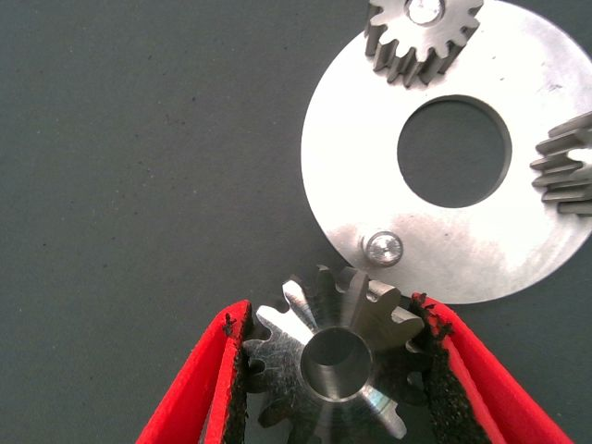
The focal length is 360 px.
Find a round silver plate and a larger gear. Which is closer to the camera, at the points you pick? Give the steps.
Round silver plate: pixel (521, 69), depth ~ 15.7 cm
Larger gear: pixel (329, 376), depth ~ 8.4 cm
Comparison: 8.4 < 15.7
Closer to the camera: larger gear
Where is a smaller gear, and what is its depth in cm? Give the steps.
Location: (416, 39)
Opposite edges: (366, 43), (466, 43)
Size in pixels = 466 - 366 = 100 px
Actual size ~ 3.9 cm
Depth = focal length * actual size / size in pixels = 360 * 3.9 / 100 = 14.0 cm
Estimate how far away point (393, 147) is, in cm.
16.3
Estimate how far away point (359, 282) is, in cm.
8.2
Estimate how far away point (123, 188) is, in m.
0.181
